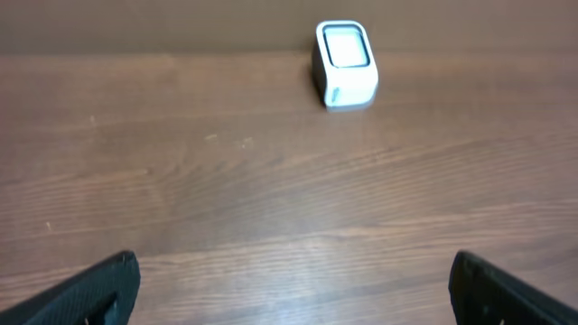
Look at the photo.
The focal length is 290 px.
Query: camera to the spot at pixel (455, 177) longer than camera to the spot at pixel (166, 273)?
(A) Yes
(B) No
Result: A
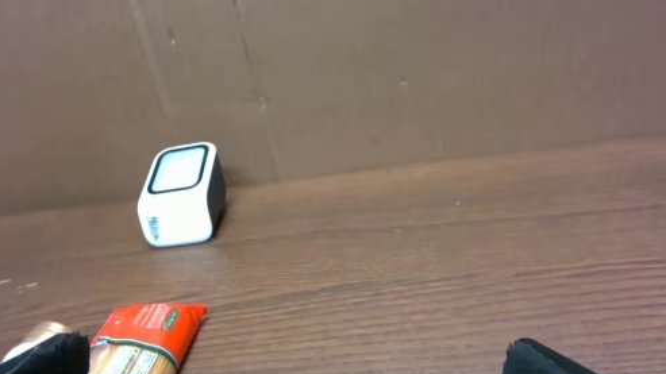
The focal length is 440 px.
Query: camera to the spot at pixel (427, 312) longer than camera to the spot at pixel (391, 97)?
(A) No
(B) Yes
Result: A
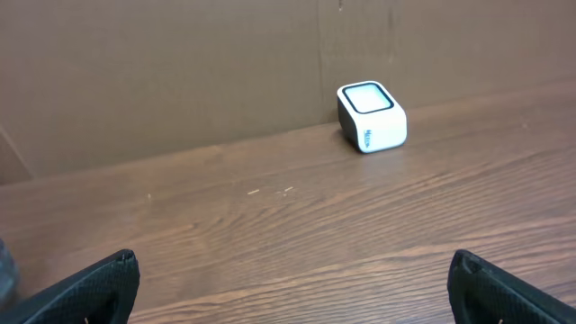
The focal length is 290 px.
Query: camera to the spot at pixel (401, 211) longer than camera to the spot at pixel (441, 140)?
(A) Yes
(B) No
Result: B
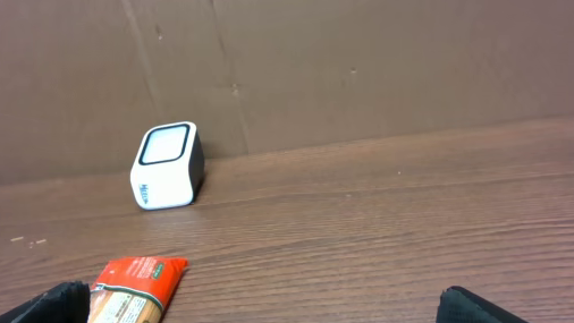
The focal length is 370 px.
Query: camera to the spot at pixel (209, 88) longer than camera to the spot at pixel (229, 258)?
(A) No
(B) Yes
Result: B
